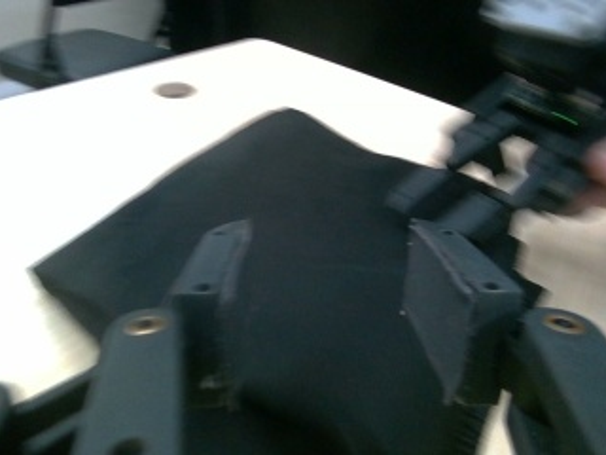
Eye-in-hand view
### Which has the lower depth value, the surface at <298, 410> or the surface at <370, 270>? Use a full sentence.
In the comparison between the surface at <298, 410> and the surface at <370, 270>, the closer to the camera is the surface at <298, 410>.

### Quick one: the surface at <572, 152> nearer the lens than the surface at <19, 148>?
yes

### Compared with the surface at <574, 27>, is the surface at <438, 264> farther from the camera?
no

